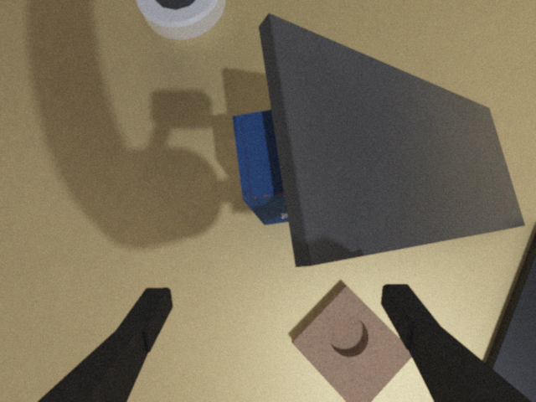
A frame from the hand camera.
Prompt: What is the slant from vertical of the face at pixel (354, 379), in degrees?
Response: ~90°

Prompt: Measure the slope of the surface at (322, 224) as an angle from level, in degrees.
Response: ~37°

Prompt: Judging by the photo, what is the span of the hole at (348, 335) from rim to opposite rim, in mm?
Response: ~32 millimetres

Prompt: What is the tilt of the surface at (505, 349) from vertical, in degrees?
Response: ~89°

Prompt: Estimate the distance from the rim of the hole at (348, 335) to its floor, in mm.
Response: ~9 millimetres

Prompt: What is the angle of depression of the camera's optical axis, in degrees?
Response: ~79°

